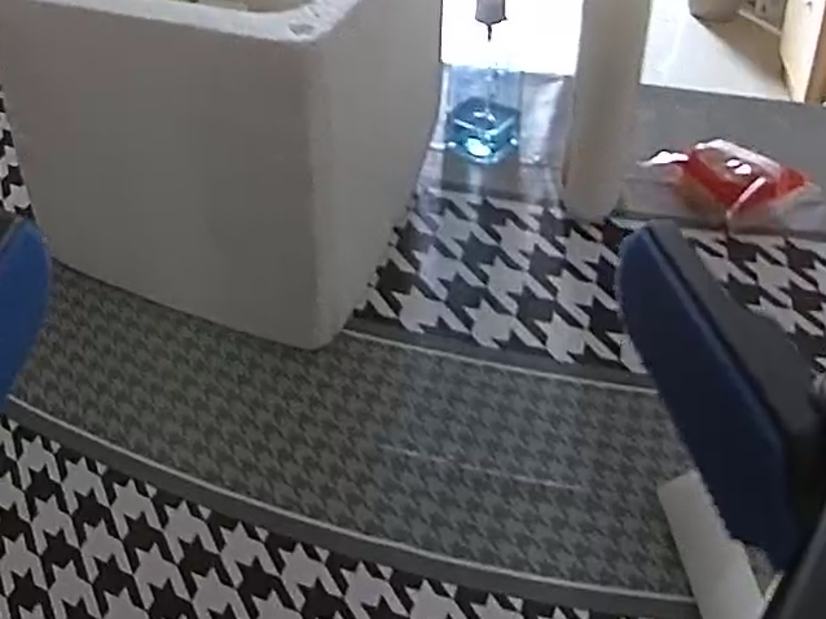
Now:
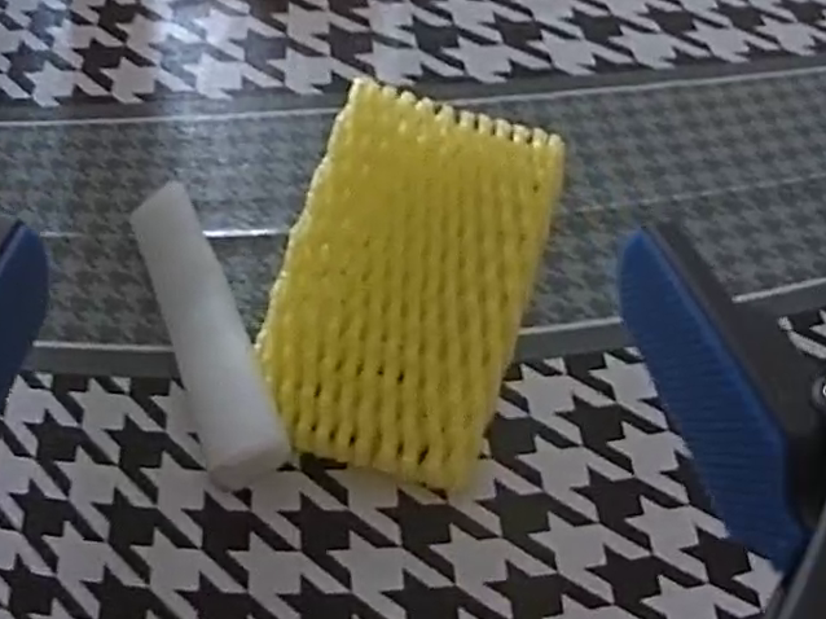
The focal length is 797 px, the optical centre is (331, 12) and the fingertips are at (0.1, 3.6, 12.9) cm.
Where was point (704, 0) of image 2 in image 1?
out of view
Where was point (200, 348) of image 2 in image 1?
[726, 615]
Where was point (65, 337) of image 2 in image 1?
[599, 581]
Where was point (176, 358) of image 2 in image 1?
[701, 613]
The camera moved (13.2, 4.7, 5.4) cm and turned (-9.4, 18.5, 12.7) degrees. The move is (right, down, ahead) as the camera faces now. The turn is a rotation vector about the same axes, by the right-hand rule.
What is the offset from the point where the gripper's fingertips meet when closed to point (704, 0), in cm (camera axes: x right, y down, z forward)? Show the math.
In image 1: out of view, so can't triangulate
Estimated depth ≈ 33.0 cm
Right of the camera ≈ 16.8 cm
Down from the camera ≈ -0.6 cm
Offset = (right, down, depth) - fingertips = (16.8, -0.6, 33.0) - (0.1, 3.6, 12.9) = (16.7, -4.2, 20.1) cm
Would closing now pinch that exact spot? no
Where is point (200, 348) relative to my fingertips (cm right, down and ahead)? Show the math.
In image 1: (726, 615)
Lens distortion: too large to triangulate
Estimated depth ≈ 19.1 cm
Right of the camera ≈ -3.4 cm
Down from the camera ≈ 8.7 cm
Offset = (right, down, depth) - fingertips = (-3.4, 8.7, 19.1) - (0.1, 3.6, 12.9) = (-3.5, 5.1, 6.2) cm
Would closing now pinch that exact spot? no
